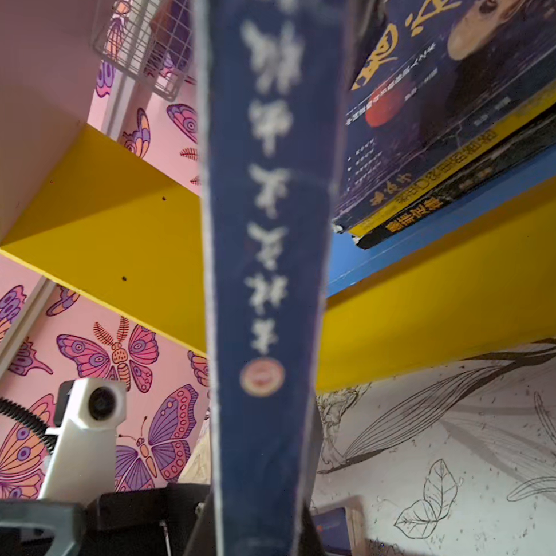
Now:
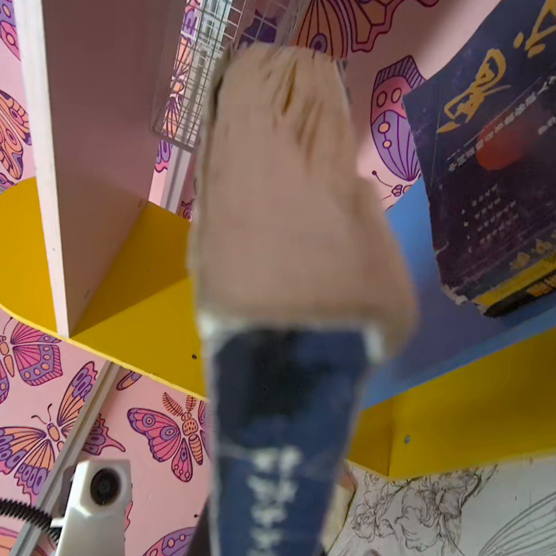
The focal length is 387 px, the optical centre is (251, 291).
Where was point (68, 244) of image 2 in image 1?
[1, 146]
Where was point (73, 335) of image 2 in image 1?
[2, 245]
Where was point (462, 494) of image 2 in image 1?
[343, 406]
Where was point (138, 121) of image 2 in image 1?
[79, 36]
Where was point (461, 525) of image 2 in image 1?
[339, 429]
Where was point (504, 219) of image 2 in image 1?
[372, 165]
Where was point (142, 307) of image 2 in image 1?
[75, 226]
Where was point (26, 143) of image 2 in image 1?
out of view
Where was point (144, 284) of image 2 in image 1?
[78, 205]
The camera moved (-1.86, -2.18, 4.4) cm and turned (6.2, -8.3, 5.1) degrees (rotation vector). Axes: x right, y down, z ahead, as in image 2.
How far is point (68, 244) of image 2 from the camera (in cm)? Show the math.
Same point in image 1: (1, 146)
Lens distortion: small, but non-square pixels can throw off triangulation
Depth ≈ 28.0 cm
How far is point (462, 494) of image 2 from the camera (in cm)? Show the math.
Same point in image 1: (343, 406)
Lens distortion: small, but non-square pixels can throw off triangulation
Depth ≈ 36.2 cm
